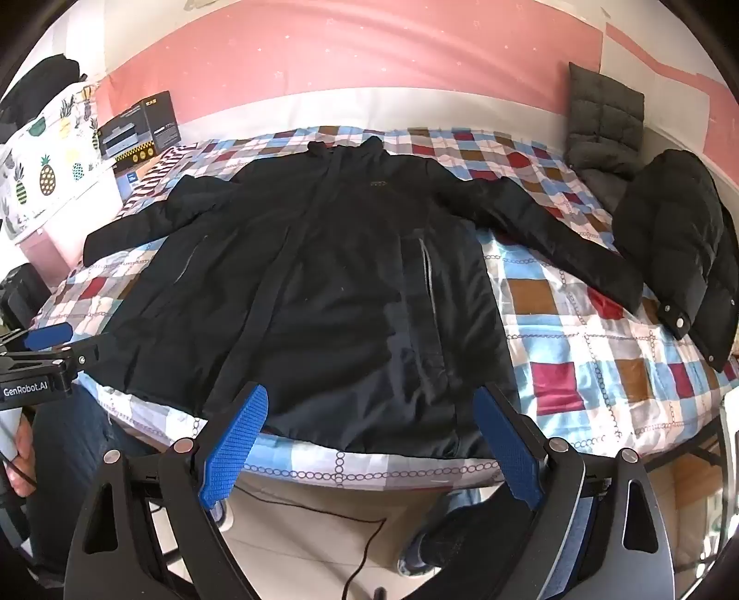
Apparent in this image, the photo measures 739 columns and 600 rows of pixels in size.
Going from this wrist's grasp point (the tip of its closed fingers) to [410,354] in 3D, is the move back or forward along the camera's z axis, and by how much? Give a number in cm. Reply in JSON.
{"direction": "forward", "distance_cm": 14.0}

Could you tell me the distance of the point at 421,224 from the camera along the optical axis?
0.41m

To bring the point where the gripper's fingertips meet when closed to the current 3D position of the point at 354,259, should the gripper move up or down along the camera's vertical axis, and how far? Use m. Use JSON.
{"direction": "up", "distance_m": 0.100}

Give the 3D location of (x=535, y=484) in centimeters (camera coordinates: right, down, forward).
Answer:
(4.7, 4.8, 5.8)

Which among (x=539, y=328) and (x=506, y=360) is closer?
(x=506, y=360)

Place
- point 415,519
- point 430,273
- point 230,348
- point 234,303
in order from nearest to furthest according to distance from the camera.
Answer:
point 230,348, point 234,303, point 430,273, point 415,519

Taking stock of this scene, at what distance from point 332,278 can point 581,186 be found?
873mm

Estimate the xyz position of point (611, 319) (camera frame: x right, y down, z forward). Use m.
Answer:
(0.389, 0.013, 0.327)

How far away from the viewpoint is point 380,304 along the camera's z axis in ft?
1.00

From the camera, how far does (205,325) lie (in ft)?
0.91

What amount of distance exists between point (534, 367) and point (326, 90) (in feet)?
3.29

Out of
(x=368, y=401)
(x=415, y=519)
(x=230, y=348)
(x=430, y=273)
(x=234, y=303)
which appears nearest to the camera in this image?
(x=368, y=401)

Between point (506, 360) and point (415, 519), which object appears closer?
point (506, 360)

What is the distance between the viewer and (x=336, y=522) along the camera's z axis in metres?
0.50

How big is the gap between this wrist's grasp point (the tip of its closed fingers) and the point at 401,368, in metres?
0.13

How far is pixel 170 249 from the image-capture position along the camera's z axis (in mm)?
381

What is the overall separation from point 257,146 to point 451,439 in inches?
37.65

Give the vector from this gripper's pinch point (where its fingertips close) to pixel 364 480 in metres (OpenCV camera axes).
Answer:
(-0.003, 0.119, 0.100)

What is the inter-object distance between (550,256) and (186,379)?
0.52 metres

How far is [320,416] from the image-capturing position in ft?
0.70

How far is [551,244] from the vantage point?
0.40 metres

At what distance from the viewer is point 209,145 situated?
825mm

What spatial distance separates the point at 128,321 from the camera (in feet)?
0.94

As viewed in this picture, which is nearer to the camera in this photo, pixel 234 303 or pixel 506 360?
pixel 506 360

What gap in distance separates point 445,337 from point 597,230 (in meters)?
0.56

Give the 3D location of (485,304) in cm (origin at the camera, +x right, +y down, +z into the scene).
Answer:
(14.2, -0.8, 32.0)

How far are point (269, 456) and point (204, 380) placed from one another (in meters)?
0.09
